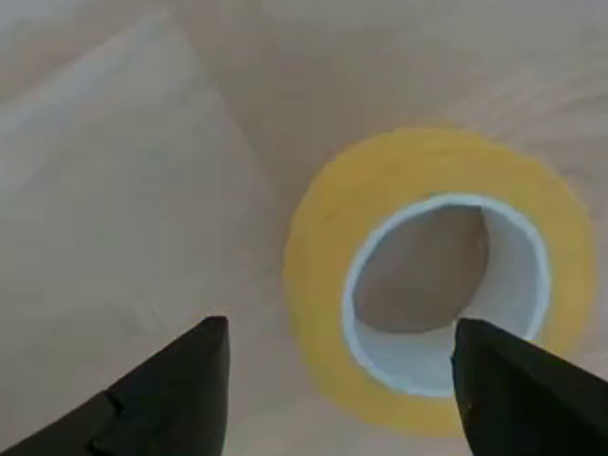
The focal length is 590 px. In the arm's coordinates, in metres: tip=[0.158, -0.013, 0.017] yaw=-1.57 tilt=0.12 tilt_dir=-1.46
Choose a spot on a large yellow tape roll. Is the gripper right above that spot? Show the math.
Large yellow tape roll: at (412, 171)
Going straight down, the gripper lands at: (332, 326)
Gap right in the picture ≈ 0.015 m
Gap up in the picture ≈ 0.029 m
Picture right, in the arm's axes = (cos(yaw), sin(yaw)) = (cos(-1.57), sin(-1.57)) = (0.001, -1.000)
Picture up, in the arm's axes = (-sin(yaw), cos(yaw)) = (1.000, 0.001)
Move = gap right × picture right + gap up × picture up = 0.015 × (0.001, -1.000) + 0.029 × (1.000, 0.001) = (0.029, -0.015) m
New position = tip + move = (0.158, -0.013) + (0.029, -0.015) = (0.187, -0.028) m
Length of the move = √(0.029² + (-0.015)²) = 0.033 m
Lined up (within 0.02 m)? 0.033 ≥ 0.02, so no
